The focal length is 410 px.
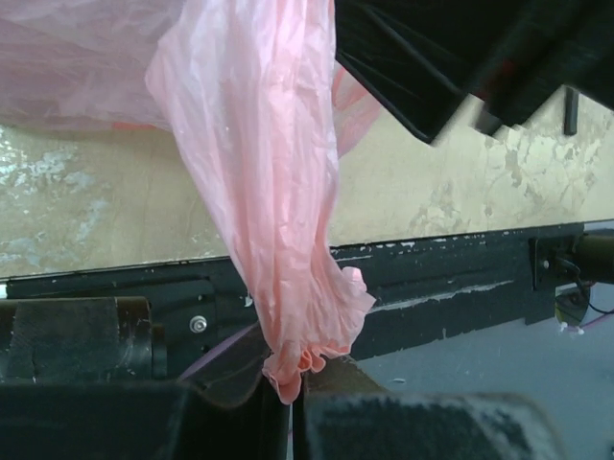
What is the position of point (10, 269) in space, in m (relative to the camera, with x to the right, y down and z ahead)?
(-0.192, 0.026, 0.268)

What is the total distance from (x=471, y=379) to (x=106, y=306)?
1.407 feet

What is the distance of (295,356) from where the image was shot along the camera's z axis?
0.087 meters

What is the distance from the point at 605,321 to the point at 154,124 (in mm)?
681

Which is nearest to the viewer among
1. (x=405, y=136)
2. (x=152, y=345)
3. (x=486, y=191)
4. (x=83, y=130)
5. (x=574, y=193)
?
(x=152, y=345)

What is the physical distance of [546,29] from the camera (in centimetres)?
11.9

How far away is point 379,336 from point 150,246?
0.232 m

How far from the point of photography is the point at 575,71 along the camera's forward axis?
0.125 m

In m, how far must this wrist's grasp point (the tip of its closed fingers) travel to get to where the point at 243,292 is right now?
0.198

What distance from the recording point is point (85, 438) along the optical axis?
1.19 inches

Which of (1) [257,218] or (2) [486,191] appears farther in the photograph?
(2) [486,191]

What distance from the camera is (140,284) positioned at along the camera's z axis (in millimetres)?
302

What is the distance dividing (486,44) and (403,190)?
0.301m

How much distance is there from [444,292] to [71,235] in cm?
35.8

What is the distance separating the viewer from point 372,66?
0.155 m

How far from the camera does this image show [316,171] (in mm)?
89

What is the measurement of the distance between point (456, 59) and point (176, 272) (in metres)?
0.251

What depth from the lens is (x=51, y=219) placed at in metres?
0.278

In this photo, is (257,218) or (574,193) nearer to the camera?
(257,218)

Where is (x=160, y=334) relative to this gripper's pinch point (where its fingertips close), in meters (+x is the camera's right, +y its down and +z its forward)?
(-0.066, 0.025, 0.052)

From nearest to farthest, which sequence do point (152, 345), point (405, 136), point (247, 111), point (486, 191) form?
point (247, 111)
point (152, 345)
point (405, 136)
point (486, 191)

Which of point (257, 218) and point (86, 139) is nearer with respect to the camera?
point (257, 218)

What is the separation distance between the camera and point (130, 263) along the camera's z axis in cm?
30.2

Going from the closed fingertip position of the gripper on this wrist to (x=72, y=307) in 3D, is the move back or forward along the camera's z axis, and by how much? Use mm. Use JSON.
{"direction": "forward", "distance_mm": 31}

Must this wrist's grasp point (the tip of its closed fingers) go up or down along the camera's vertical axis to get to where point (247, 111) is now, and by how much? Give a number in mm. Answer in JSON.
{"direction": "up", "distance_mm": 50}

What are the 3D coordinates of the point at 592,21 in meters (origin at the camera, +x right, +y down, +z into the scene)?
(0.079, -0.058, 0.111)

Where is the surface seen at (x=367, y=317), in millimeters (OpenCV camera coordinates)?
(59, 85, 397)
